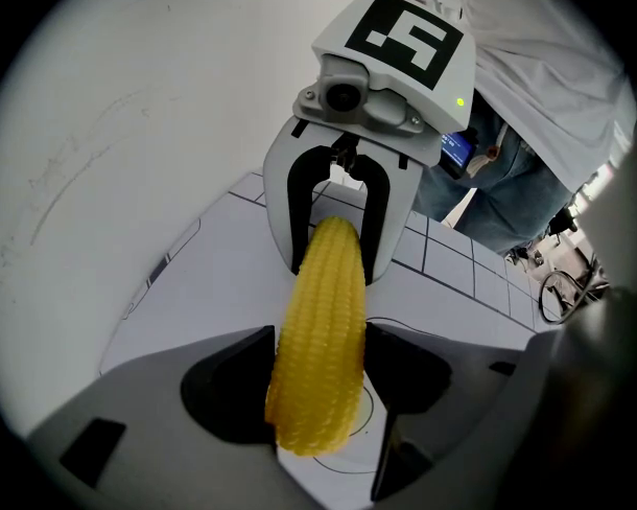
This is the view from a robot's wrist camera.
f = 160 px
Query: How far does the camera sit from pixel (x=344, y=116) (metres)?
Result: 0.073 m
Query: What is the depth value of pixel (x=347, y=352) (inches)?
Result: 2.6 in
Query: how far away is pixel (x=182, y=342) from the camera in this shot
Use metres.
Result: 0.101 m
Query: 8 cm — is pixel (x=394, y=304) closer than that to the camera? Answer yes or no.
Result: no
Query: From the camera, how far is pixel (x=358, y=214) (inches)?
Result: 7.0 in
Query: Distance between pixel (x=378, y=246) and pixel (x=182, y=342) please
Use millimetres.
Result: 178 mm
